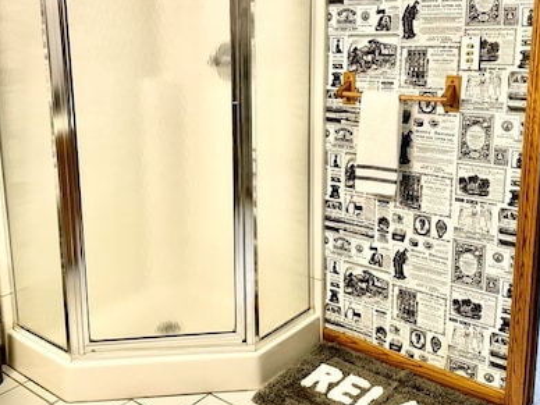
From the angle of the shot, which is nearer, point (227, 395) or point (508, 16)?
point (508, 16)

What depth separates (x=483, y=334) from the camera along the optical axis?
2.37 metres

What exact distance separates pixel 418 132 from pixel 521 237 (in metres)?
0.51

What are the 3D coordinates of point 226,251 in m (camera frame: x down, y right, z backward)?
(0.19, -0.17, -2.45)

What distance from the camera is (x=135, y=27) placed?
2.31 meters

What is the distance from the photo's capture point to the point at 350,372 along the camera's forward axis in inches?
102

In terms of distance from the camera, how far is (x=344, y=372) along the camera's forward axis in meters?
2.58

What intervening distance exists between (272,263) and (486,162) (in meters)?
0.91

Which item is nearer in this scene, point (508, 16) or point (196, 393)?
point (508, 16)

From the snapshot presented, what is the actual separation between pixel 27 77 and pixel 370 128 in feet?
4.30

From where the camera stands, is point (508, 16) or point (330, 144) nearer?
point (508, 16)

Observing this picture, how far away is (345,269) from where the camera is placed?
269 centimetres

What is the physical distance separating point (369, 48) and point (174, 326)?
1.32m

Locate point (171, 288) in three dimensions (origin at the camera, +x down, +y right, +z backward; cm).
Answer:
(34, -39, -250)

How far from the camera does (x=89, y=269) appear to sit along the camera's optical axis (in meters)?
2.38

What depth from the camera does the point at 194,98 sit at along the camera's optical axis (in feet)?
7.71

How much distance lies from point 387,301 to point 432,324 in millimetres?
198

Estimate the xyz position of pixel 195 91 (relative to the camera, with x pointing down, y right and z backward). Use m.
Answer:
(-0.43, -0.29, -2.34)

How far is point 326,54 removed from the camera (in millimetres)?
2513

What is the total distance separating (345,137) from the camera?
100 inches

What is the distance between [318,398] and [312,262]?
1.93 ft
